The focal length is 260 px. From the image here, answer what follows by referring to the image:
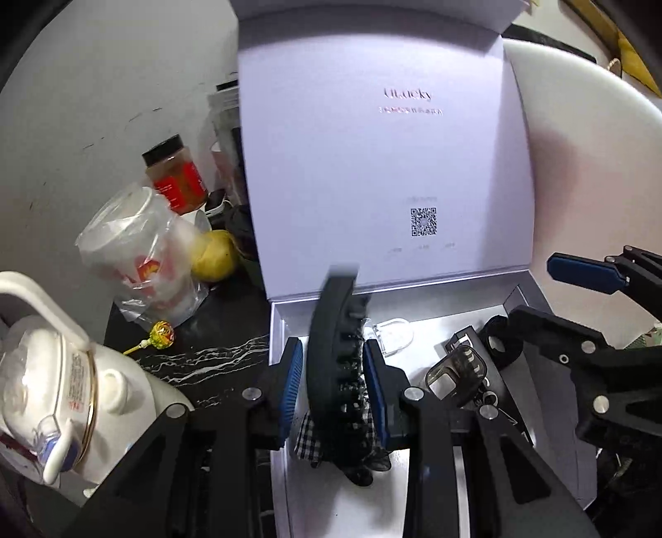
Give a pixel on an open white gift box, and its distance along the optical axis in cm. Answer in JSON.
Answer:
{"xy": [278, 331], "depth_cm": 17.2}

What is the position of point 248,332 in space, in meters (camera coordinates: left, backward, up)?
(0.076, -0.227, -0.049)

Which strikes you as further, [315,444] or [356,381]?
[315,444]

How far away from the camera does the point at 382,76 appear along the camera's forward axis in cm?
12.4

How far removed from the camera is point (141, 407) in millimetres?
98

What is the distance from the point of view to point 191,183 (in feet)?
0.932

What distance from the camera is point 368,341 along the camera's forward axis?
11.5 centimetres

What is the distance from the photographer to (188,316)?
24.0 cm

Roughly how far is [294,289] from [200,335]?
13.0 cm

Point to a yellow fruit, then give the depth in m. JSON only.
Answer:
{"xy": [215, 256], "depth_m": 0.234}

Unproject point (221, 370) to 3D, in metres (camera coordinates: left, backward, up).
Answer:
(0.097, -0.204, -0.081)

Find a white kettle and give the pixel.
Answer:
(53,385)

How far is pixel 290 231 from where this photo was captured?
159 millimetres

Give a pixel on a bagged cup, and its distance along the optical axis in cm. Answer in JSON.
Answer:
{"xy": [135, 256], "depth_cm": 16.5}

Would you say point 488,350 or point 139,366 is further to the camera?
point 488,350

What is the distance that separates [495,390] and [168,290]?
29.5 centimetres

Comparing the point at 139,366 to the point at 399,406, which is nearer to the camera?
the point at 399,406

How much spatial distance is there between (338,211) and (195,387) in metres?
0.194

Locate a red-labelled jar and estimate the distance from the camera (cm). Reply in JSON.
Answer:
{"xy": [176, 174], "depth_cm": 26.3}

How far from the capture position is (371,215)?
0.156 metres

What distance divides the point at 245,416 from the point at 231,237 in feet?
0.574

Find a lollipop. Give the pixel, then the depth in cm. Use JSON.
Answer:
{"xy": [161, 336], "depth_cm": 20.5}

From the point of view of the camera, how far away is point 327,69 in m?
0.122
